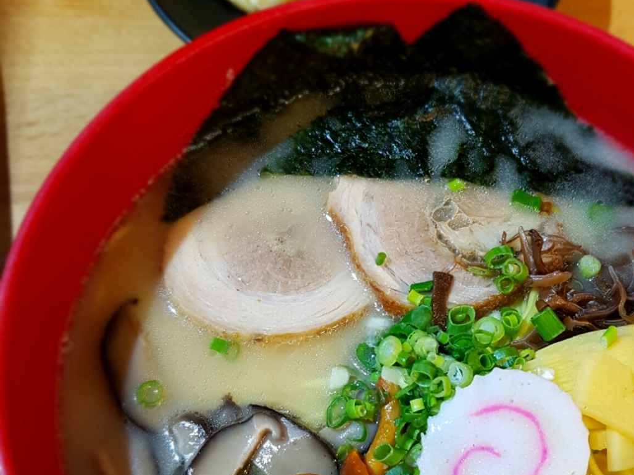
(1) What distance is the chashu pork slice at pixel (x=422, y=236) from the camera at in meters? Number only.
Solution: 0.266
